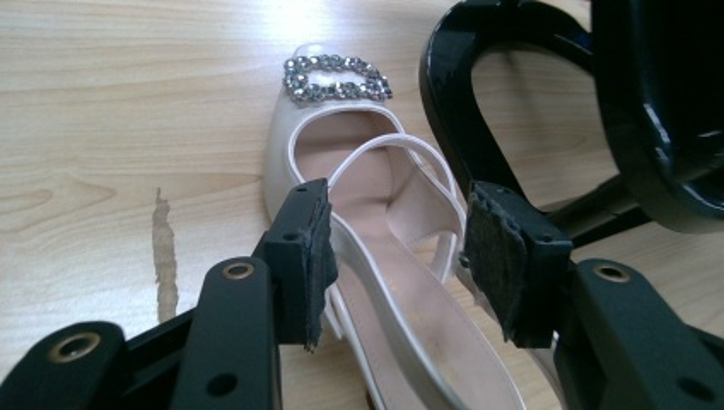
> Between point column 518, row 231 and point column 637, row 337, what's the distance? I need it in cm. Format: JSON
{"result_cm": 3.1}
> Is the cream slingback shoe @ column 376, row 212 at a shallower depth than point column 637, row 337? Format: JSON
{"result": false}
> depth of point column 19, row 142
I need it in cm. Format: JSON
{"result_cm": 17.4}
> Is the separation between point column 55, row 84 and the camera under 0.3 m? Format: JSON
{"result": true}
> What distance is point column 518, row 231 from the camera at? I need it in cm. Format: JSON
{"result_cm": 8.1}
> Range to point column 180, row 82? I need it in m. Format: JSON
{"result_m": 0.215}
